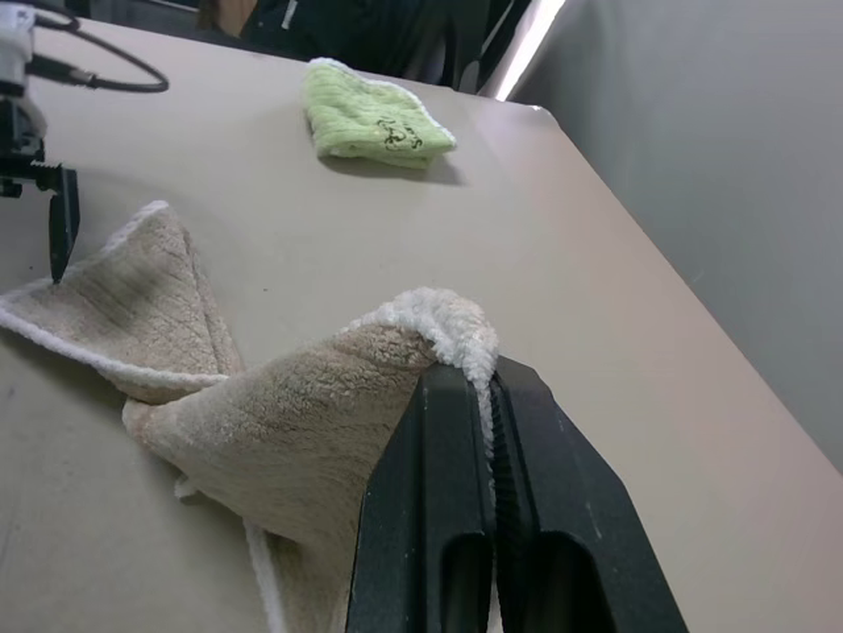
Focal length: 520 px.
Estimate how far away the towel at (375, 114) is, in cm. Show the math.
True span ≈ 15.6 cm
Opposite edges: (306, 105), (436, 122)
Span in the image = √((436 − 306)² + (122 − 105)²) = 131 px
Depth = focal length × true span / span in the image = 520 × 15.6 / 131 = 61.9 cm
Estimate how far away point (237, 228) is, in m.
0.44
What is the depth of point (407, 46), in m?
0.82
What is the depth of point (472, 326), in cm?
9.3
